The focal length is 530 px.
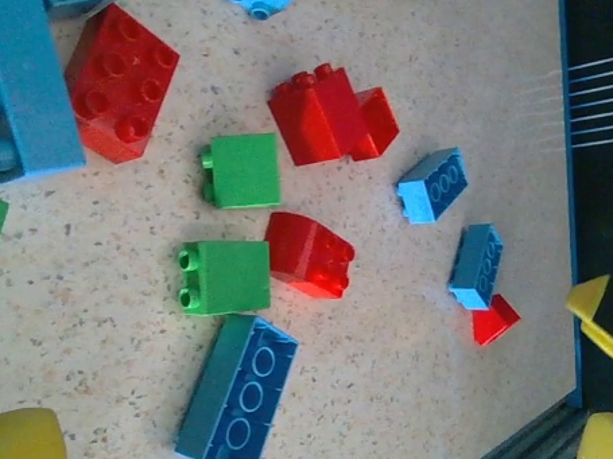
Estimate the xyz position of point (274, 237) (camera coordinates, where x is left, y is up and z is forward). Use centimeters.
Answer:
(1.6, -0.4, 26.6)

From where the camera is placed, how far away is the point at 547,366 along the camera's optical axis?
0.584 metres

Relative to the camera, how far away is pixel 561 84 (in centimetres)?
69.5

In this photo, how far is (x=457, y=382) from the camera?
416mm

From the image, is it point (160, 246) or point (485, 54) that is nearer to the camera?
point (160, 246)

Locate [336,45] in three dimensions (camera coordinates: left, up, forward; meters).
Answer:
(-0.018, 0.113, 0.323)

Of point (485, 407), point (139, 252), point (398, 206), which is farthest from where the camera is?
point (485, 407)

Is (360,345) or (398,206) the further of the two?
(398,206)

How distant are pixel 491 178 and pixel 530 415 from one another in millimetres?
251

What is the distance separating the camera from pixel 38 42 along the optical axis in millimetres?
159

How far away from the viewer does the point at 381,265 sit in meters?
0.345

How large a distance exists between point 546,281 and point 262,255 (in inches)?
18.11

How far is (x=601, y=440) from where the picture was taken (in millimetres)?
85

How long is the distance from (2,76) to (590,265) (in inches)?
29.10

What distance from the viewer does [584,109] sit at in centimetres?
72.5

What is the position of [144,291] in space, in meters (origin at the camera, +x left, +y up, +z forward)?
(0.066, -0.026, 0.215)

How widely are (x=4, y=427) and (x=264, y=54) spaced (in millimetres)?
232

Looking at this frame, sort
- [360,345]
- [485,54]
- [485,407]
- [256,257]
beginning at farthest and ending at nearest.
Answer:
[485,54] > [485,407] > [360,345] > [256,257]

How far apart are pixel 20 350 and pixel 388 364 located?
229 mm

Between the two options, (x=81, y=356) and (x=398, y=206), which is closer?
(x=81, y=356)

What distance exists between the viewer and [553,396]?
0.590 meters

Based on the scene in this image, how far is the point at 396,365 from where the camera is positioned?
0.351 metres

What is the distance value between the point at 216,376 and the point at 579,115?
2.275 ft
